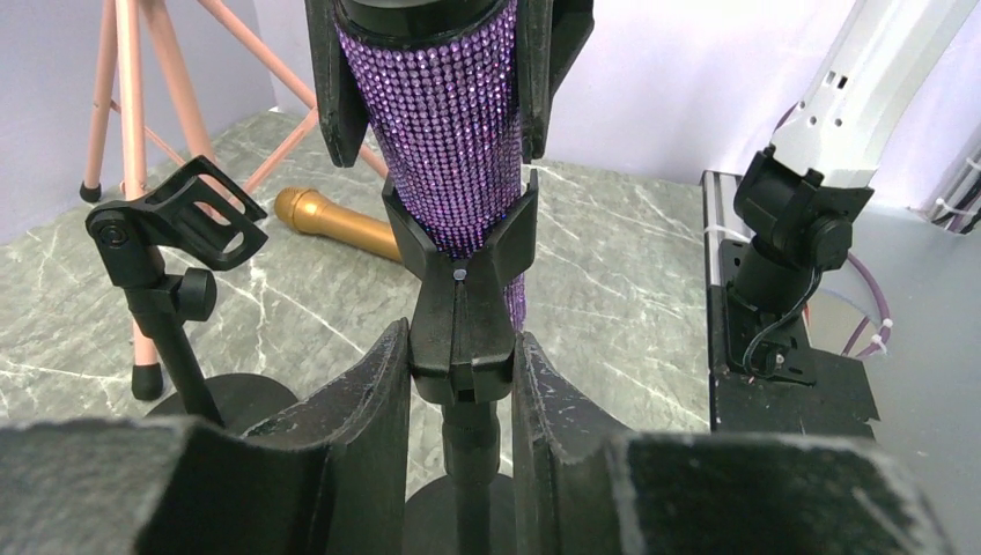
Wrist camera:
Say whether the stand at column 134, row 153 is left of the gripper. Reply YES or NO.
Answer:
YES.
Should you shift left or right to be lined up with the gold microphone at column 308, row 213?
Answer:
Left.
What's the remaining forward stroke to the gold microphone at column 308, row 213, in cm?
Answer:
Approximately 30.3 centimetres.
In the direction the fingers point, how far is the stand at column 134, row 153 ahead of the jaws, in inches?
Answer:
Approximately 8.4 inches.
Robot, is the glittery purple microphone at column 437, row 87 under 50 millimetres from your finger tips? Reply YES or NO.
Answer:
NO.
